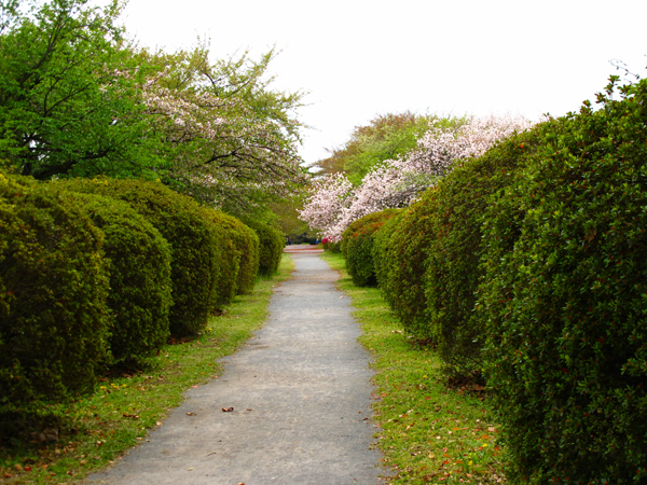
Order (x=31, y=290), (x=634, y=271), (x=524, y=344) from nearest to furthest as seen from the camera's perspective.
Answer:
(x=634, y=271) → (x=524, y=344) → (x=31, y=290)

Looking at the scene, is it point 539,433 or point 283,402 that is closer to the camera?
point 539,433

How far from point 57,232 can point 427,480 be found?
11.3 ft

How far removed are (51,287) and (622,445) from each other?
404 cm

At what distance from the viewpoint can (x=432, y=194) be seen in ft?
25.4

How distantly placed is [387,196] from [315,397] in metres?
22.6

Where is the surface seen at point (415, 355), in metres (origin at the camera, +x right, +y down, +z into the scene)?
(1.34, 1.63, 8.41)

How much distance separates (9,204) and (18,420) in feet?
5.79

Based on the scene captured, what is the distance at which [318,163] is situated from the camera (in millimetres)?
67938

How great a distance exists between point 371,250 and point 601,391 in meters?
15.9

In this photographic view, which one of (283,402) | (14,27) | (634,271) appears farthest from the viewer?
(14,27)

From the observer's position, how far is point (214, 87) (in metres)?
24.3

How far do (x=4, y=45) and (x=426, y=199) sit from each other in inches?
385

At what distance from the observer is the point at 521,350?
2949mm

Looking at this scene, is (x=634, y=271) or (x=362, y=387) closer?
(x=634, y=271)

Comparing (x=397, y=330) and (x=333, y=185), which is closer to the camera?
(x=397, y=330)

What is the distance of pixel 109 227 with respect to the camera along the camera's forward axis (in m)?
7.01

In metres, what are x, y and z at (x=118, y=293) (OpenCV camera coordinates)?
(-2.45, 0.61, 6.91)

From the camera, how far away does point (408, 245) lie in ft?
27.3

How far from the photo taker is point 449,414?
5.48 metres

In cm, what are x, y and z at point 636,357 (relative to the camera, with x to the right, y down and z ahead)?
(132, 48, 244)

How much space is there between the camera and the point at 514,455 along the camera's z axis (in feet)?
10.4

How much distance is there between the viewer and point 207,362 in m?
8.20
